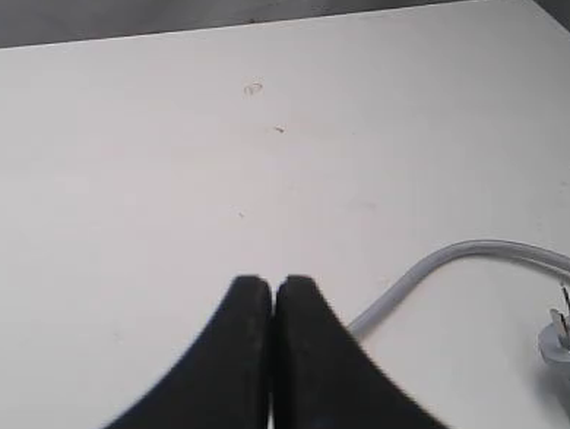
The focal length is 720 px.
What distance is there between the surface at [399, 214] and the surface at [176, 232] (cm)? Best guess: 13.2 centimeters.
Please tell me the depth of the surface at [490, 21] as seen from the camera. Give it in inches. The depth is 25.1 inches.
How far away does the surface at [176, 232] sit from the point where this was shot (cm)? 42.5 centimeters or so.
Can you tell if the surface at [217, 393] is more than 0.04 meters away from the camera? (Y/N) Y
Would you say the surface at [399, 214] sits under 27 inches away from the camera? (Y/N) Y
